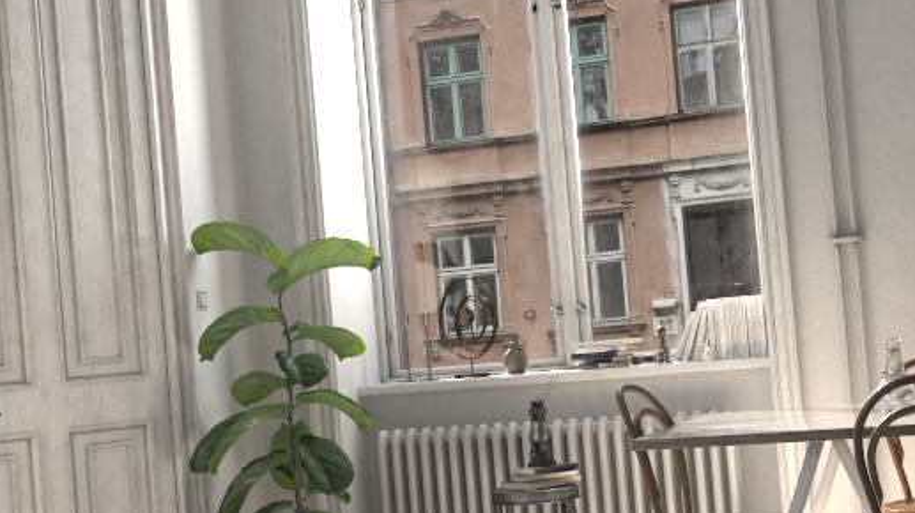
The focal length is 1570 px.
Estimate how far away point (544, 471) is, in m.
5.980
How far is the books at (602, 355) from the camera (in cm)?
647.5
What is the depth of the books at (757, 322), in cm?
629.8
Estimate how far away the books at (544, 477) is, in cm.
599.3
